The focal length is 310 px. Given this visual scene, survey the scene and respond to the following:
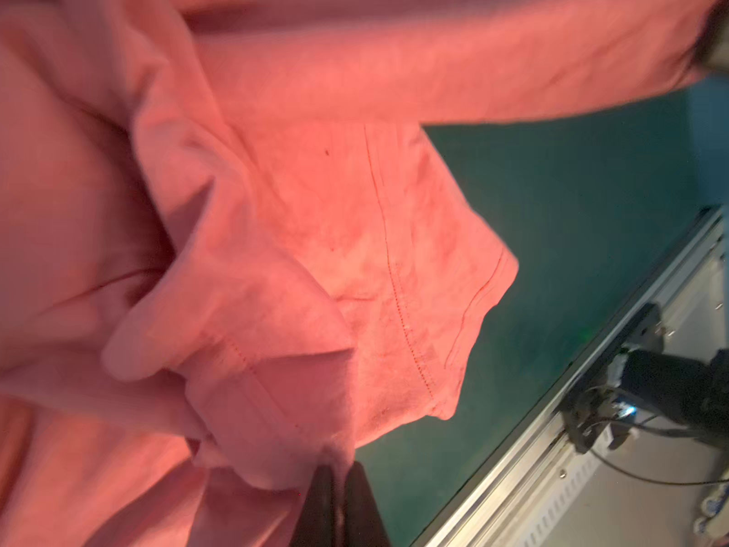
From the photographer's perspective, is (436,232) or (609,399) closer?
(436,232)

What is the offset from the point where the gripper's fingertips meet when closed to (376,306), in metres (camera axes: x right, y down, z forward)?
(0.016, -0.036, 0.114)

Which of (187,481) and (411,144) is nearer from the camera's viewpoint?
(187,481)

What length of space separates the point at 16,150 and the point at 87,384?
8.6cm

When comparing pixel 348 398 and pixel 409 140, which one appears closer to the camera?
pixel 348 398

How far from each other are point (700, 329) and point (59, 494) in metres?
0.73

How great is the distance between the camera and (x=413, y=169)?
0.710ft

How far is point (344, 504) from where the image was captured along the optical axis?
0.07 m

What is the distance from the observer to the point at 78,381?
0.372 ft

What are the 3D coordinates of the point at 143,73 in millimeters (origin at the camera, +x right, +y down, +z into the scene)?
(-78, -65, 106)

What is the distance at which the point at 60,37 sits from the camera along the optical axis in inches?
4.10

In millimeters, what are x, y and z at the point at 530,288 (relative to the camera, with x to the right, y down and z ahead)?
(155, 15, 303)

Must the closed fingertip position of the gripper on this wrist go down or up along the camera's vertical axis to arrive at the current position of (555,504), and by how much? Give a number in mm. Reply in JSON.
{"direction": "down", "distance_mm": 180}

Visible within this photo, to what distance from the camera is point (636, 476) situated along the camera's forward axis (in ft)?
1.42

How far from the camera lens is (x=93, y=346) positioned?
0.12 meters

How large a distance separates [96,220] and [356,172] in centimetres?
13.4

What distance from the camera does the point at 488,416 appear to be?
0.931 ft

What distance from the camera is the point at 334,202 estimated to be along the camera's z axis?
0.19 metres

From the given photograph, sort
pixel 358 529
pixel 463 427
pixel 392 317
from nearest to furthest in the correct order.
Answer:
1. pixel 358 529
2. pixel 392 317
3. pixel 463 427

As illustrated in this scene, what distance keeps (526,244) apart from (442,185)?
0.12 metres

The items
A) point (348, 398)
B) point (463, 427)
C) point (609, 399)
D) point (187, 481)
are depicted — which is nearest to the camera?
point (348, 398)

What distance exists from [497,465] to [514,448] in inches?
1.01

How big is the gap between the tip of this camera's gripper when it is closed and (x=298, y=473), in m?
0.02

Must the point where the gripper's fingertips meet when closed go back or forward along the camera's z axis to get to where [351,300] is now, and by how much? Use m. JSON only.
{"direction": "forward", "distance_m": 0.103}

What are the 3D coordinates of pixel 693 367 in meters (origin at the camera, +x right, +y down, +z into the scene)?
(0.317, 0.085, 0.319)

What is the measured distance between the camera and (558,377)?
335mm

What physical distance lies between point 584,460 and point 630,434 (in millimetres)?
104
